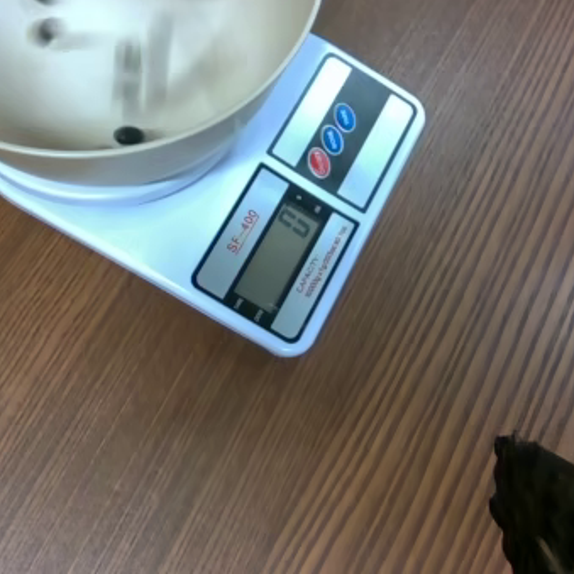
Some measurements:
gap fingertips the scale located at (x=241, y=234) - 16.6 cm.
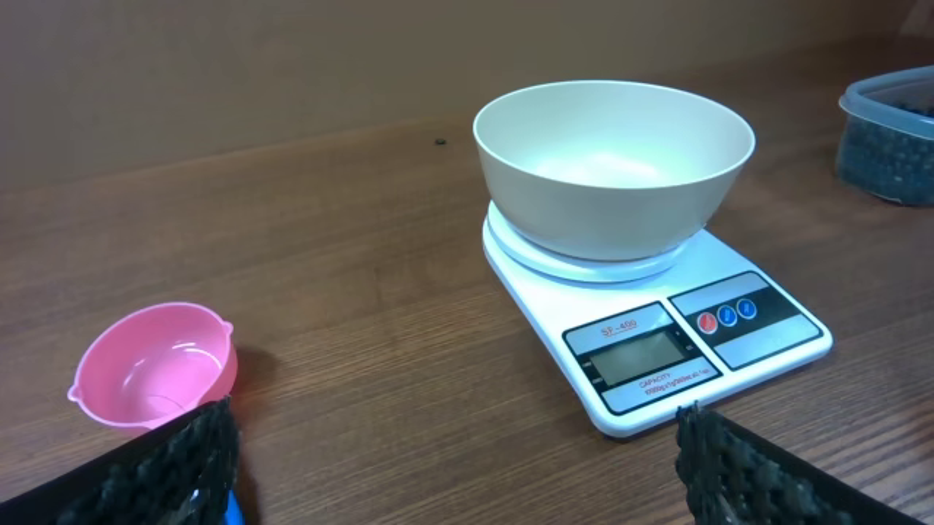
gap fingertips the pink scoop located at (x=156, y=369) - 25.9 cm.
